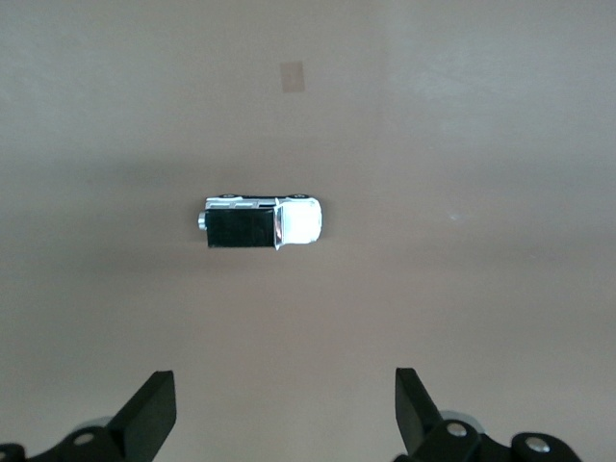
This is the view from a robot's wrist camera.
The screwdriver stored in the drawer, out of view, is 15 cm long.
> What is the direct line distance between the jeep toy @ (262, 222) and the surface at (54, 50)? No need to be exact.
approx. 27 centimeters
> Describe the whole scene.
A small white and black toy vehicle sits on a plain beige-grey surface. Two black gripper fingers reach in from the bottom corners, and a small, slightly darker patch marks the surface near the top.
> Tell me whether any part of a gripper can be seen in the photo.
Yes, two dark gripper fingers can be seen at the bottom edge.
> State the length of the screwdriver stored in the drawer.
15 cm
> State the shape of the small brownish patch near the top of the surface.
The patch is roughly rectangular.
